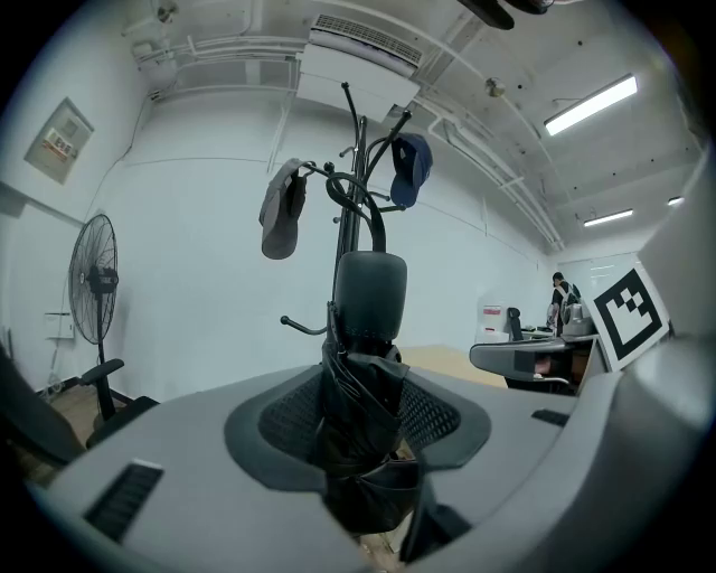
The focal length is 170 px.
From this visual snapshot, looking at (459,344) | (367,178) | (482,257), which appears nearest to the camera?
(367,178)

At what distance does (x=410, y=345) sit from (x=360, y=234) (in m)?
1.116

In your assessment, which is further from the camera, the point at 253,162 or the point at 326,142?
the point at 326,142

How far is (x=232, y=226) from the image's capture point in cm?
105.5

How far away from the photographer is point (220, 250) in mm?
1019

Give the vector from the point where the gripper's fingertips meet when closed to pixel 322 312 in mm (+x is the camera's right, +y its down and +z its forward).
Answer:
(-272, 152, 1142)

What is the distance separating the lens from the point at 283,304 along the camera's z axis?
1.154 meters

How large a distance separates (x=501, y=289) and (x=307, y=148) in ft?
10.854

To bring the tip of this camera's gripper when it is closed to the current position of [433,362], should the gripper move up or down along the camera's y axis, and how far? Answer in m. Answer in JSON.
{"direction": "down", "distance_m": 0.488}

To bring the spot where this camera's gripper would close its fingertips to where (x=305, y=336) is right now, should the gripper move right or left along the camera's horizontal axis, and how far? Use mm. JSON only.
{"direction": "left", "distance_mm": 391}

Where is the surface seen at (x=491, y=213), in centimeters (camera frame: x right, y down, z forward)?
(236.2, -128.2, 240.9)

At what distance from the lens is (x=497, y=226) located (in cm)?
243.9

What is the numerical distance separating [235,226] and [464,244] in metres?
2.499

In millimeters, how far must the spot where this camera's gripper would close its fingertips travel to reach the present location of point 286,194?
517

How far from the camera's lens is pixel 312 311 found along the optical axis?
1.225 meters

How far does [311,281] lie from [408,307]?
0.910m

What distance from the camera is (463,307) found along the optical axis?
1.864 m

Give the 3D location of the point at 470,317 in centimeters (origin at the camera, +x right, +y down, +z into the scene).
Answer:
(142.4, 40.2, 190.3)

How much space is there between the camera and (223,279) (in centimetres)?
101.5

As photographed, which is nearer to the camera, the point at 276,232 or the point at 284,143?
the point at 276,232

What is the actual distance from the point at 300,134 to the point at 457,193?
2.136 m

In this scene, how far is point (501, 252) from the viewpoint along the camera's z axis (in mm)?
2418

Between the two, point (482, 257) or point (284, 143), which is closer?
point (284, 143)

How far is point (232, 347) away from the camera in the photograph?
1002 millimetres

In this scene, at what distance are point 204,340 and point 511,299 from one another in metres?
4.172

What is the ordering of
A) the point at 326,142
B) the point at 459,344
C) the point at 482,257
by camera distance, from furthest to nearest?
the point at 482,257 > the point at 459,344 > the point at 326,142

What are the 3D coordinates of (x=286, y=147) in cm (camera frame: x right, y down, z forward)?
(-65.1, -127.4, 123.6)
